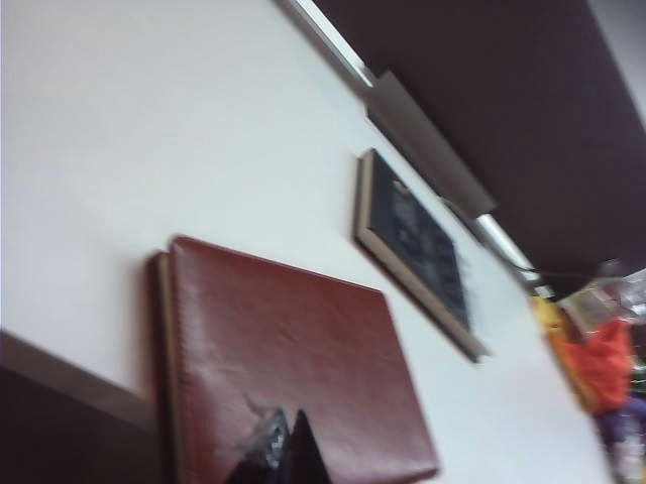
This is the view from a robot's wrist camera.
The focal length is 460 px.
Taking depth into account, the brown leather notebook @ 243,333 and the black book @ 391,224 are two hundred eighty-five millimetres apart.
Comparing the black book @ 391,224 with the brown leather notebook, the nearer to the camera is the brown leather notebook.
